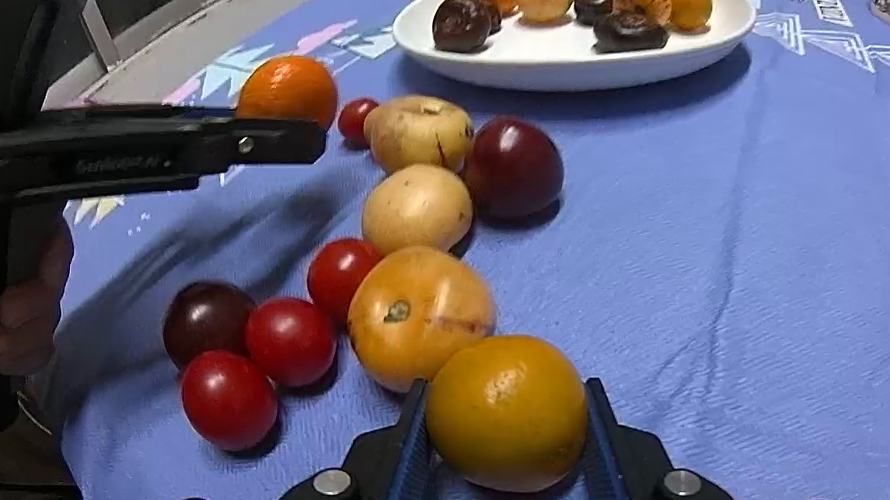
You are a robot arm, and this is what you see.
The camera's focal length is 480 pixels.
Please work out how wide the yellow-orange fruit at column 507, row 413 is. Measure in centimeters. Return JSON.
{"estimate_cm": 3.7}
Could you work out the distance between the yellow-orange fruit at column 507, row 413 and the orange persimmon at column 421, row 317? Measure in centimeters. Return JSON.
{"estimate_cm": 4.2}
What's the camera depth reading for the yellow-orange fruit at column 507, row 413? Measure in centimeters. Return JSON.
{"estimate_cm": 9.8}
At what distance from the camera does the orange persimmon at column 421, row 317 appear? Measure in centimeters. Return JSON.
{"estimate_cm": 12.8}
